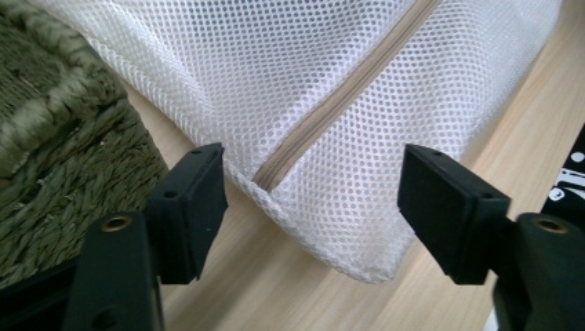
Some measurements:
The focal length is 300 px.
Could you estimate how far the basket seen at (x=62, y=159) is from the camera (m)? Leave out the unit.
0.074

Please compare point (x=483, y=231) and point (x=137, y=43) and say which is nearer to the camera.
point (x=483, y=231)

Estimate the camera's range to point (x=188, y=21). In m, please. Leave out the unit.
0.185

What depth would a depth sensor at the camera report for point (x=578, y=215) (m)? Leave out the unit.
0.236

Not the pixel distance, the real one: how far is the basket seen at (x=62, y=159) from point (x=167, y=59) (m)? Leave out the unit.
0.127

